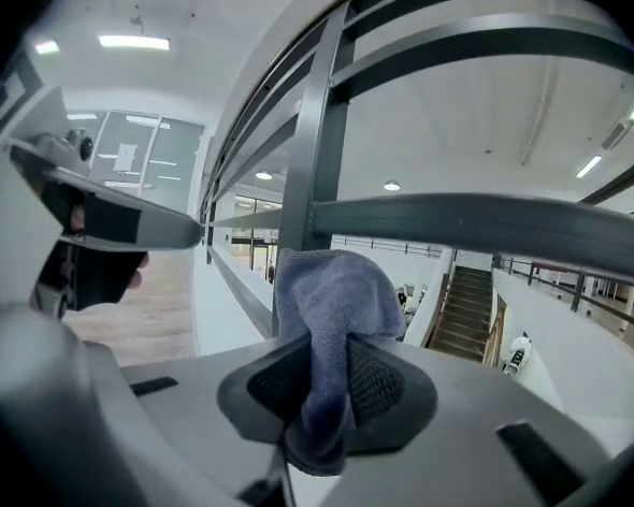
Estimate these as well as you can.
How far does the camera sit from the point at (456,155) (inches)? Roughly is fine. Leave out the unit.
150
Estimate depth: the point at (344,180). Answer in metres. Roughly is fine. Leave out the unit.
7.57
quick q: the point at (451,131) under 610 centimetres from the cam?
Yes
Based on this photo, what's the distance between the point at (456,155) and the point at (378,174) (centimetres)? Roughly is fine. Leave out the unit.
310
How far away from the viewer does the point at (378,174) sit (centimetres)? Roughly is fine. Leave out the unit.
622
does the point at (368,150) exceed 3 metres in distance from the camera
Yes
